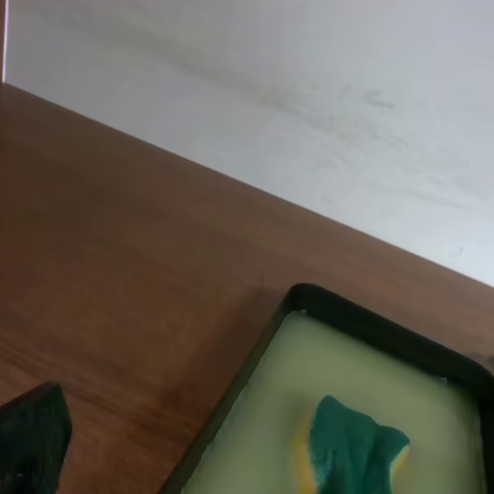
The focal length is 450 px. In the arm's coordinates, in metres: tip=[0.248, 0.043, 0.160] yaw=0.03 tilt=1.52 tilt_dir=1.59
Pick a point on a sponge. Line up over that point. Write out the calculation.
Sponge: at (350, 450)
Spot straight below the gripper: below the image
Gap right in the image: about 0.094 m
Gap up in the image: about 0.120 m
Image right, in the arm's axes = (cos(yaw), sin(yaw)) = (cos(0.03), sin(0.03)) = (1.000, 0.030)
Image up, in the arm's axes = (-sin(yaw), cos(yaw)) = (-0.030, 1.000)
Move = gap right * image right + gap up * image up = 0.094 * (1.000, 0.030) + 0.120 * (-0.030, 1.000) = (0.090, 0.123) m
Target = tip + move = (0.248, 0.043) + (0.090, 0.123) = (0.338, 0.166) m
Length of the move = sqrt(0.090^2 + 0.123^2) = 0.152 m
Lined up already (within 0.02 m)? 0.152 >= 0.02, so no
